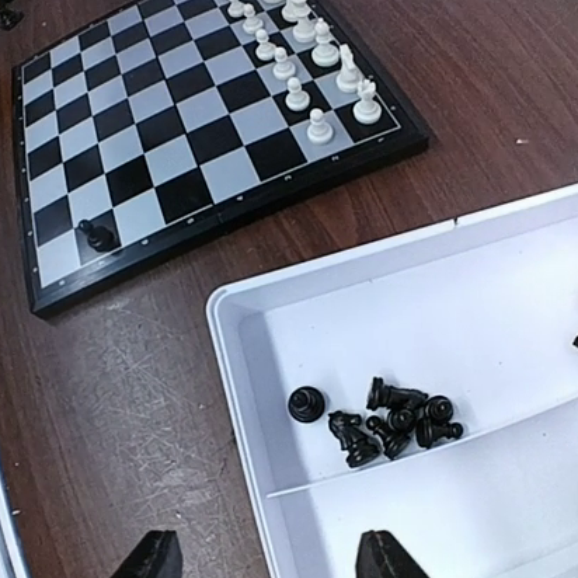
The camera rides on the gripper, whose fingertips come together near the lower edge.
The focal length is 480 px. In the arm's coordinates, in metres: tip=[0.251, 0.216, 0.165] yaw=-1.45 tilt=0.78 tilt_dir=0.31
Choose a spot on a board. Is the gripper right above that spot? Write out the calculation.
Board: pixel (170, 110)
Going straight down, the gripper lands at: (321, 505)
Offset right in the picture: about -0.091 m
Offset up in the picture: about 0.260 m
Picture right, in the arm's axes = (cos(yaw), sin(yaw)) = (cos(-1.45), sin(-1.45)) = (0.121, -0.993)
Picture up, in the arm's axes = (-sin(yaw), cos(yaw)) = (0.993, 0.121)
Move = offset right * picture right + offset up * picture up = -0.091 * (0.121, -0.993) + 0.260 * (0.993, 0.121) = (0.247, 0.122) m
Target = tip + move = (0.251, 0.216) + (0.247, 0.122) = (0.498, 0.338) m
Distance to move = sqrt(0.247^2 + 0.122^2) = 0.275 m
Lined up (within 0.02 m)? 0.275 >= 0.02, so no
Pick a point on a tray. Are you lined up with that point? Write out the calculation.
Tray: pixel (268, 299)
Going straight down, the gripper lands at: (321, 505)
Offset right in the picture: about -0.022 m
Offset up in the picture: about 0.109 m
Picture right, in the arm's axes = (cos(yaw), sin(yaw)) = (cos(-1.45), sin(-1.45)) = (0.121, -0.993)
Picture up, in the arm's axes = (-sin(yaw), cos(yaw)) = (0.993, 0.121)
Move = offset right * picture right + offset up * picture up = -0.022 * (0.121, -0.993) + 0.109 * (0.993, 0.121) = (0.106, 0.035) m
Target = tip + move = (0.251, 0.216) + (0.106, 0.035) = (0.357, 0.251) m
Distance to move = sqrt(0.106^2 + 0.035^2) = 0.112 m
Lined up (within 0.02 m)? 0.112 >= 0.02, so no
